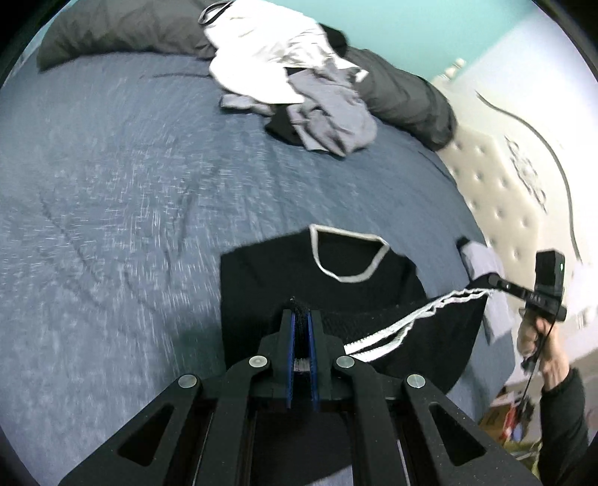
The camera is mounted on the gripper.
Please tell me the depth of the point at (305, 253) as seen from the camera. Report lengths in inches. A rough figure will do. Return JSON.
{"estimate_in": 13}

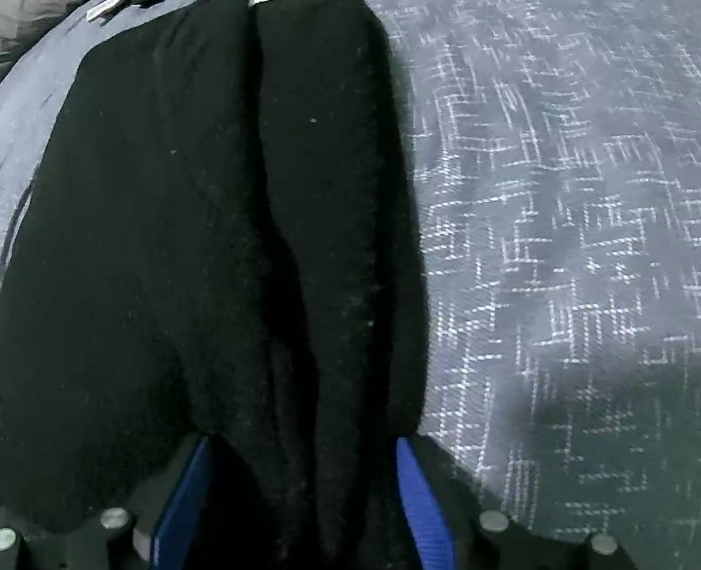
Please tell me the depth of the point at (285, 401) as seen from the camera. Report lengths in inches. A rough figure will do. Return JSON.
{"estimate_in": 4}

